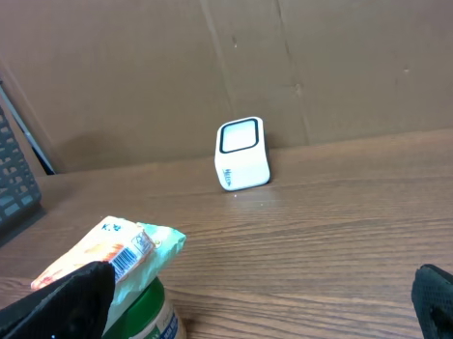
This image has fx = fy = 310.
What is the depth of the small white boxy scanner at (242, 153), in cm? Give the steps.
Actual span ≈ 8.9 cm
Edge pixels: (215, 158), (265, 150)
Span in pixels = √((265 − 215)² + (158 − 150)²) = 51 px
Depth = focal length × actual span ÷ span in pixels = 310 × 8.9 ÷ 51 = 54.1 cm
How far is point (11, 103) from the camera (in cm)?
88.3
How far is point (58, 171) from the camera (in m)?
0.963
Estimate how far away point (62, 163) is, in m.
0.940
